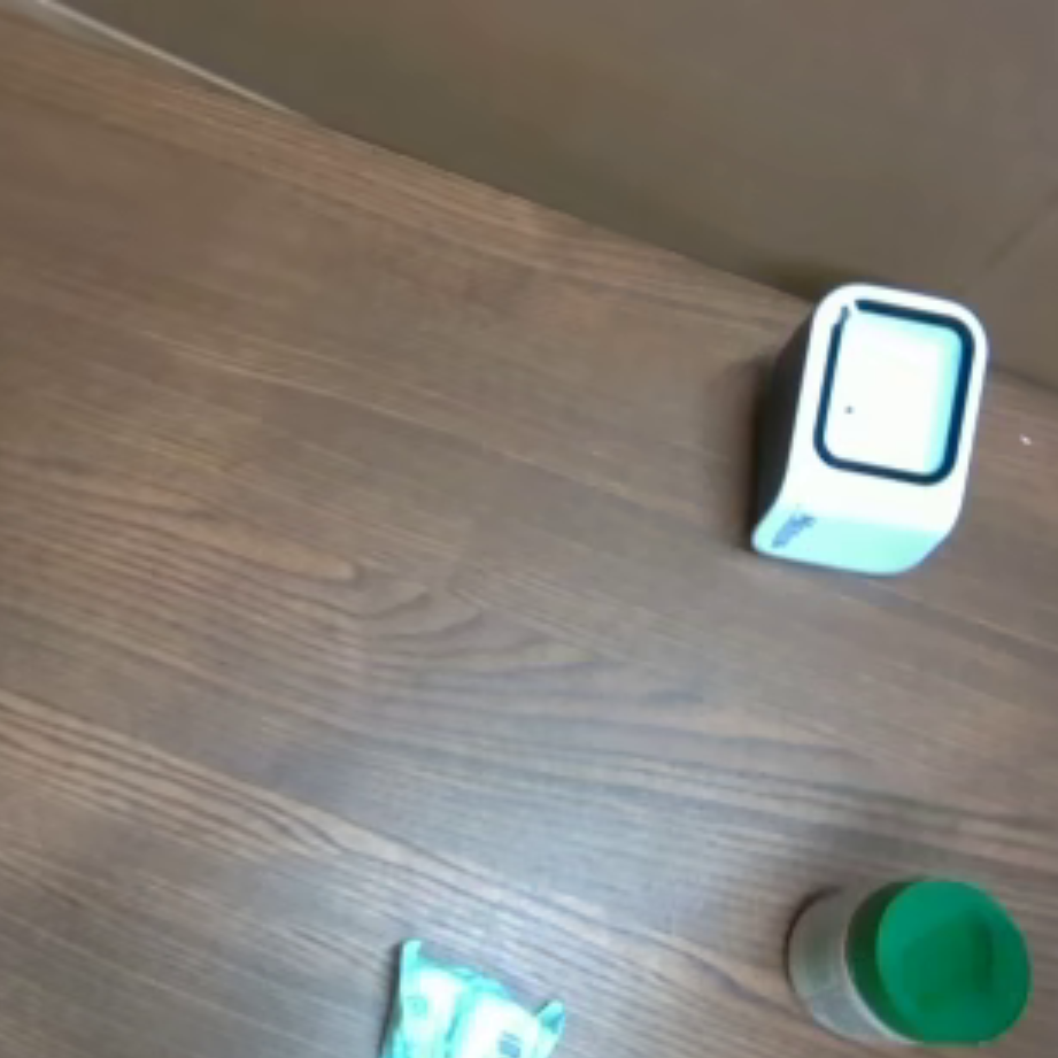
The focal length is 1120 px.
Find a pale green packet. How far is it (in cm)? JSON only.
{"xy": [466, 1049], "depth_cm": 47.5}
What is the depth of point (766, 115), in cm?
56.0
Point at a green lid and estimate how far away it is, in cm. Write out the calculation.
Pixel: (935, 942)
Edge pixels: (849, 961), (1028, 961)
Span in pixels = 1028 - 849 = 179 px
True span ≈ 7.3 cm
Distance from the camera = focal length · true span / span in pixels = 1120 · 7.3 / 179 = 45.7 cm
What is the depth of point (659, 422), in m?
0.616
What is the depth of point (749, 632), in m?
0.582
